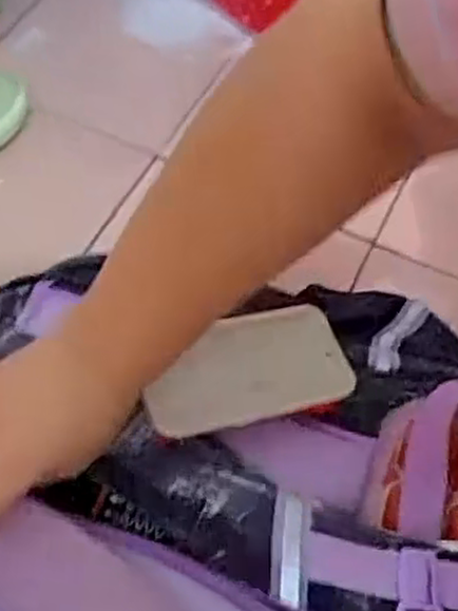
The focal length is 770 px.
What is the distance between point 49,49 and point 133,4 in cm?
10.9

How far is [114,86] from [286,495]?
1.460 feet

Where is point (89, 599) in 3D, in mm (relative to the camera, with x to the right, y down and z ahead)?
(-75, 158, 396)

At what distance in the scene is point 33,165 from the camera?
635 millimetres

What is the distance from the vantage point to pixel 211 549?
1.411 feet

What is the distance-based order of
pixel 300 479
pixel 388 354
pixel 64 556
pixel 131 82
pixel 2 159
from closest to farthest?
1. pixel 64 556
2. pixel 300 479
3. pixel 388 354
4. pixel 2 159
5. pixel 131 82

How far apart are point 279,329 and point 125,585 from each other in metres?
0.18

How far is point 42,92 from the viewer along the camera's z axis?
0.69m

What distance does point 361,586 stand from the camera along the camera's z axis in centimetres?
41.9

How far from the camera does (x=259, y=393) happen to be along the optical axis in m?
0.46

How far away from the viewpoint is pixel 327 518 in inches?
17.22

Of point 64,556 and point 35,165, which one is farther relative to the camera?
point 35,165

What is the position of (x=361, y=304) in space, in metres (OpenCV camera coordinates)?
(0.093, 0.000, 0.551)

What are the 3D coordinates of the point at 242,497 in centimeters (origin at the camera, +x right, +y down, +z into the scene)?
(0.7, 11.1, 43.5)

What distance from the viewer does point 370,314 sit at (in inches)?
21.39

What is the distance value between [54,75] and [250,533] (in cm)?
47.0

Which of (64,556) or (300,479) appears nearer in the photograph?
(64,556)

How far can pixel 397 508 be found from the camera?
1.537 ft

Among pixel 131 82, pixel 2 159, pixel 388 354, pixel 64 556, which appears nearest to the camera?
pixel 64 556

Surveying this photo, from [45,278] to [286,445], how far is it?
204 millimetres

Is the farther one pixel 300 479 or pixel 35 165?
pixel 35 165

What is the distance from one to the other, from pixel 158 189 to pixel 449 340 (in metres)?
0.26

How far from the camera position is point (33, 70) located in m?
0.69
